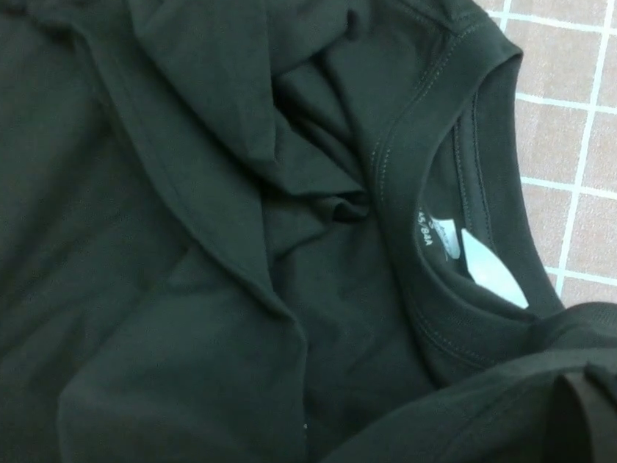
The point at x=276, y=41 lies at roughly 29 centimetres from the camera.
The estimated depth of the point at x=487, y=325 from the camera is 27 centimetres.
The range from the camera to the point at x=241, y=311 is 29 centimetres.
